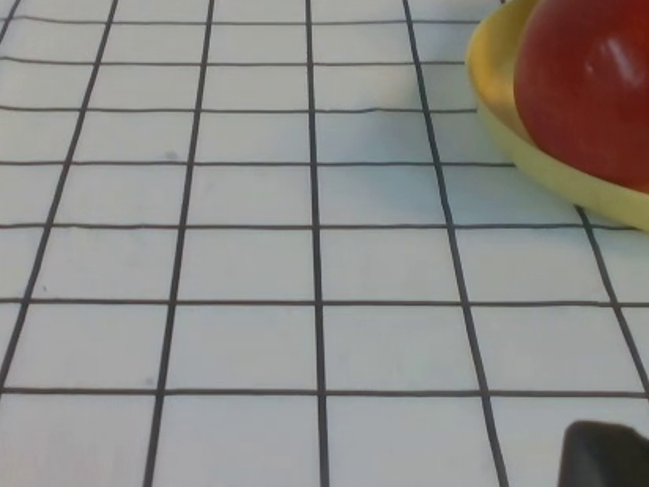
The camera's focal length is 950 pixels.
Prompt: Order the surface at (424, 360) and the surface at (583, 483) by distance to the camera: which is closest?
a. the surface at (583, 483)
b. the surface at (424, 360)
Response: a

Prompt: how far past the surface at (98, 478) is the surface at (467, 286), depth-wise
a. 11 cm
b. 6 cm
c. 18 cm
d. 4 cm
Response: b

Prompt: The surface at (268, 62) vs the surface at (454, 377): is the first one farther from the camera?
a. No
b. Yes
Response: b

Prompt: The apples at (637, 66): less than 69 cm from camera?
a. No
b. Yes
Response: b

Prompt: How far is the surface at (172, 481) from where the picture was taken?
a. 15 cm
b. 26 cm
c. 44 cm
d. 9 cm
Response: b

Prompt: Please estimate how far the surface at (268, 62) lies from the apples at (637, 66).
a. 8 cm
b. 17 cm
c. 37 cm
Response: b

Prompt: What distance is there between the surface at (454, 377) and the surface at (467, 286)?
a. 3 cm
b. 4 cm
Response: b

